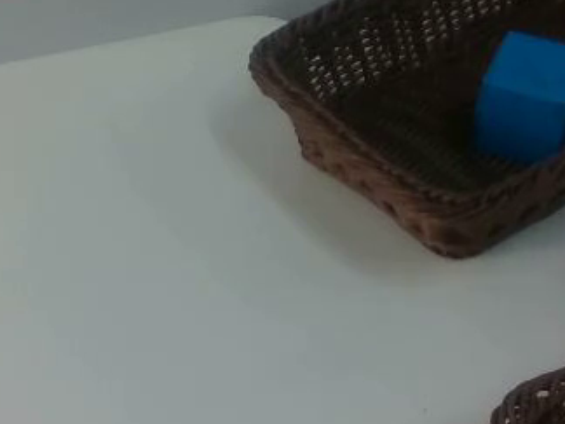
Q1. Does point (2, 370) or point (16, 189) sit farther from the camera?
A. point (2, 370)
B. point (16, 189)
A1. B. point (16, 189)

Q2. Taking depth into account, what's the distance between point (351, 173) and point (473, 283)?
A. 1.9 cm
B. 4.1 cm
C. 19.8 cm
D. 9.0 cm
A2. D. 9.0 cm

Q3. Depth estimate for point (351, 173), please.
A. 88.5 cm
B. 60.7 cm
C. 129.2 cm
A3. B. 60.7 cm

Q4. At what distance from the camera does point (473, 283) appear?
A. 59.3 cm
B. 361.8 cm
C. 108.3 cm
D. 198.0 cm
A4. A. 59.3 cm

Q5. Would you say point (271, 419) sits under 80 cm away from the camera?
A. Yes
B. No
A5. A. Yes

